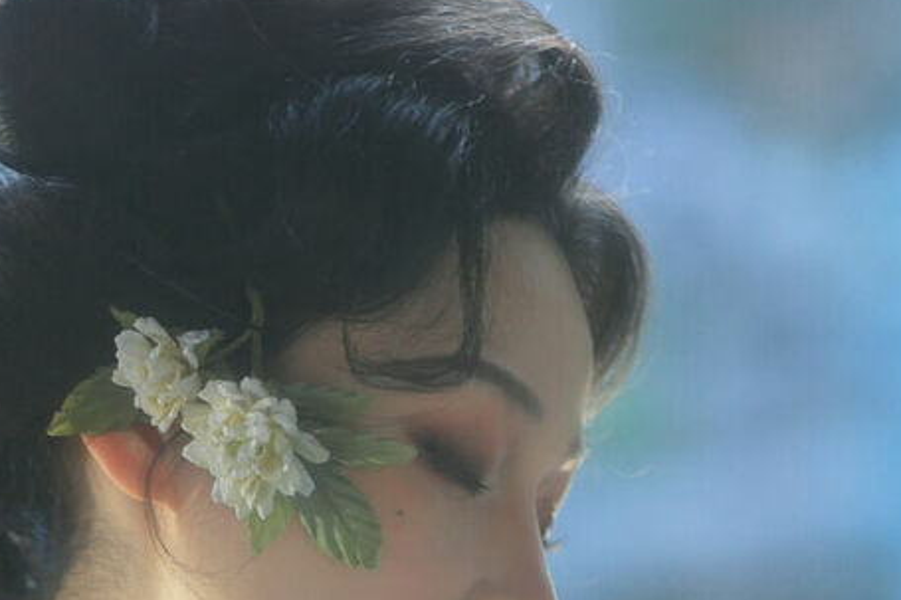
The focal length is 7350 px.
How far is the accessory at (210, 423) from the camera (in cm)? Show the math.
Edges: (72, 389), (378, 562)
Real size ≈ 10.8 cm
Size in the image = √((378 − 72)² + (562 − 389)²) = 352 px
Distance from the camera = focal length × real size / size in the image = 7350 × 10.8 / 352 = 225.5 cm
